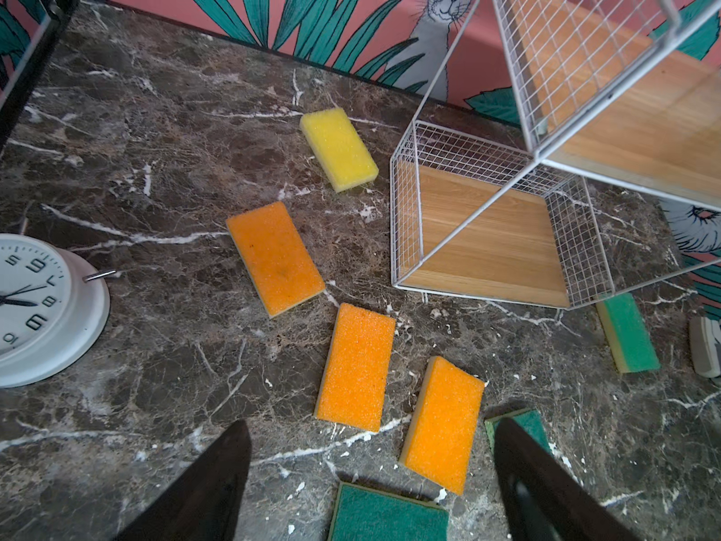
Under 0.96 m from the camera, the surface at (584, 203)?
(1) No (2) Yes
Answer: (2)
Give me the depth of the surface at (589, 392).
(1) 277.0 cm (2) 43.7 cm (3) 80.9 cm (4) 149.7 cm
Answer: (2)
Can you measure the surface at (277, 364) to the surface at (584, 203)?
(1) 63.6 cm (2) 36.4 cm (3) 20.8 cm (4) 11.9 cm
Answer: (1)
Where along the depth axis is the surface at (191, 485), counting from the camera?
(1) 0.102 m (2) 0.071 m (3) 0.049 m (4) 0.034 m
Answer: (2)
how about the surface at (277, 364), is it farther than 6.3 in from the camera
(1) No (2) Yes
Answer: (2)
